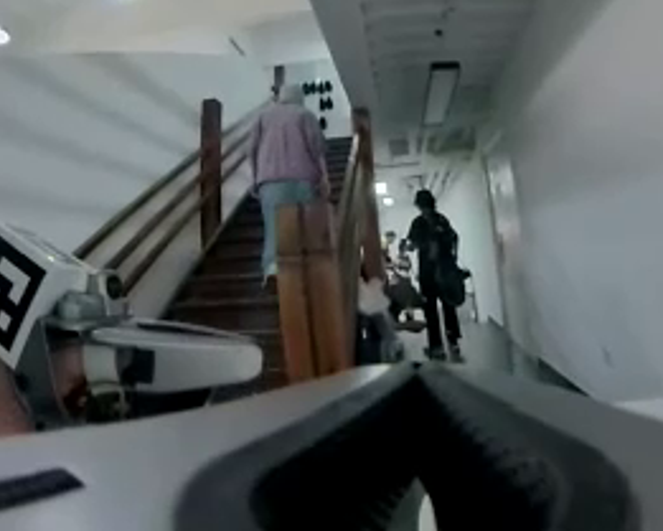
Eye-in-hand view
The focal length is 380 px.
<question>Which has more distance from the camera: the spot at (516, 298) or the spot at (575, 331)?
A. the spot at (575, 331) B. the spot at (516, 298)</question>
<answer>B</answer>
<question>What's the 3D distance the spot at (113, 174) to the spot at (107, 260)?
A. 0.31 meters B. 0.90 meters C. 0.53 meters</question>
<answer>C</answer>
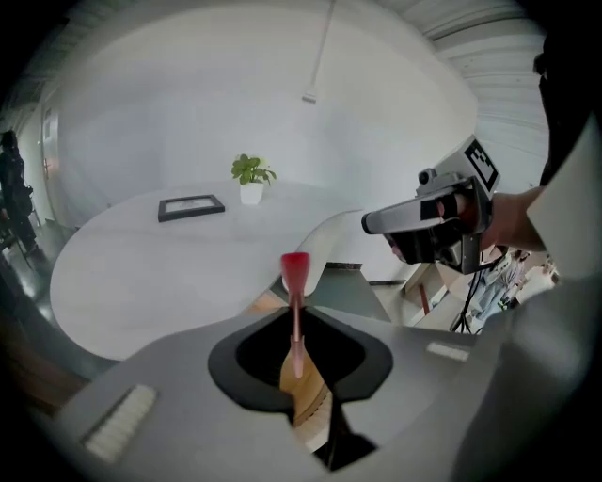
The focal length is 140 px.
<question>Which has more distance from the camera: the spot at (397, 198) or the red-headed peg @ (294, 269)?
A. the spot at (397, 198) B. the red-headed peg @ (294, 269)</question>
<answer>A</answer>
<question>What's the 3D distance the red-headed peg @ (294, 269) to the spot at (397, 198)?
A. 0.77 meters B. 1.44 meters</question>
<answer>B</answer>
